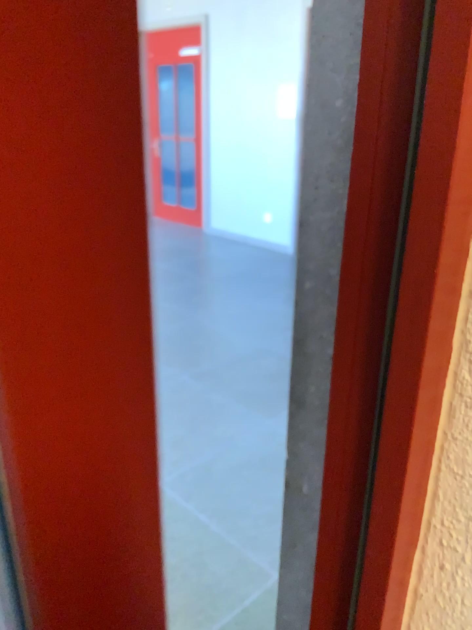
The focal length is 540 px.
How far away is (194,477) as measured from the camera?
231 centimetres

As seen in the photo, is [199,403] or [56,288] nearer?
[56,288]

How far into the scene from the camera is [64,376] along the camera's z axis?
32cm

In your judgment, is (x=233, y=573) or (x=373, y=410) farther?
(x=233, y=573)

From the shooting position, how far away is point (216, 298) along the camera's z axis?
15.1 ft

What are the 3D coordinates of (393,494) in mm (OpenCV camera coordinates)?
(81, 96, 276)

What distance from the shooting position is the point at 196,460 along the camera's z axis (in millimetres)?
2439

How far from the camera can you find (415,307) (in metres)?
0.24

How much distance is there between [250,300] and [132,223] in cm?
416

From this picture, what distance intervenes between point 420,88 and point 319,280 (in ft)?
0.71

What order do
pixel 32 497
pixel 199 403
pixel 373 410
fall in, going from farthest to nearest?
pixel 199 403, pixel 32 497, pixel 373 410

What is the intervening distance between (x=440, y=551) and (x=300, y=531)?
188 mm

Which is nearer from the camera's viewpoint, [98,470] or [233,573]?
[98,470]

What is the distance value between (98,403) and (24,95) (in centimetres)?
19

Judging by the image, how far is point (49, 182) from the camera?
28 centimetres

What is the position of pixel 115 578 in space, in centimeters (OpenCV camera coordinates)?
(-9, 20, 40)

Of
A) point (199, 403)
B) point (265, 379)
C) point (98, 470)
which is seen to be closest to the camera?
point (98, 470)

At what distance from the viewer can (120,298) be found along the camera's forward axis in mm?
340

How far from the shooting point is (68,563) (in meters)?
0.36

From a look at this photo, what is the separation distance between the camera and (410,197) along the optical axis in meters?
0.23

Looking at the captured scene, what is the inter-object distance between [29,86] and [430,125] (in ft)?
0.61

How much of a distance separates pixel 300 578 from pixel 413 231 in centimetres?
36

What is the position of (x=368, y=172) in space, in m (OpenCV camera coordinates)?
(0.06, -0.06, 0.25)
